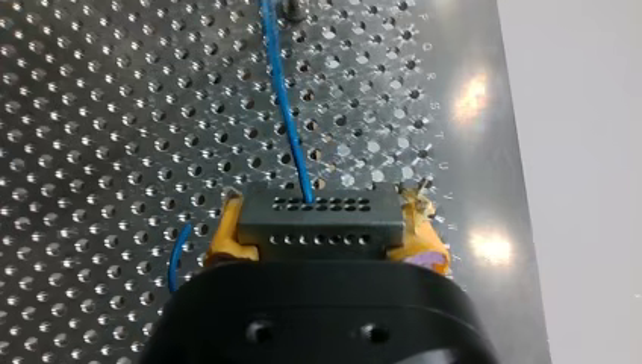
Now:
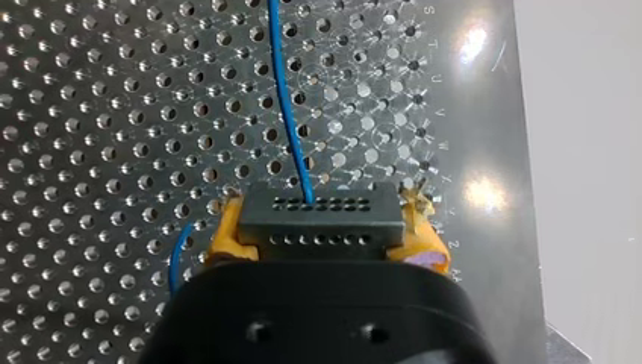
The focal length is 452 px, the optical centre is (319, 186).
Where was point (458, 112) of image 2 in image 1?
[471, 184]
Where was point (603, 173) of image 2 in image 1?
[610, 239]
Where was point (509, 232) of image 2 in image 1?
[525, 296]
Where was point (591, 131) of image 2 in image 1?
[596, 199]
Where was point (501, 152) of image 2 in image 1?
[514, 220]
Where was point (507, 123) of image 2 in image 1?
[518, 193]
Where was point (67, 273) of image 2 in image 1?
[107, 336]
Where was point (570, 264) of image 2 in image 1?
[584, 326]
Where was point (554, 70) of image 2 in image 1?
[558, 145]
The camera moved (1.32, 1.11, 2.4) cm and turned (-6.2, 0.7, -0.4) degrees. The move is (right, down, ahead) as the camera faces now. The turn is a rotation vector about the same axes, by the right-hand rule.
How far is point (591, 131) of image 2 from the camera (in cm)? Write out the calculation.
Match in image 1: (596, 199)
Lens distortion: small
Without the rotation = (596, 199) rotated by (6.2, -0.7, 0.4) degrees = (589, 152)
Parallax in y = 152 - 131 = 21 px
Pixels from centre = 152 - 186 = -34 px
Depth = (focal length * move down - pixels from centre * move ahead) / parallax = (452 * 1.11 - (-34) * 2.4) / 21 = (501.72 - (-81.6)) / 21 = 583.32 / 21 = 27.8 cm
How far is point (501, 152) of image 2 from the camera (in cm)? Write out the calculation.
Match in image 1: (514, 220)
Lens distortion: small
Without the rotation = (514, 220) rotated by (6.2, -0.7, 0.4) degrees = (507, 172)
Parallax in y = 172 - 152 = 20 px
Pixels from centre = 172 - 186 = -14 px
Depth = (focal length * move down - pixels from centre * move ahead) / parallax = (452 * 1.11 - (-14) * 2.4) / 20 = (501.72 - (-33.6)) / 20 = 535.32 / 20 = 26.8 cm
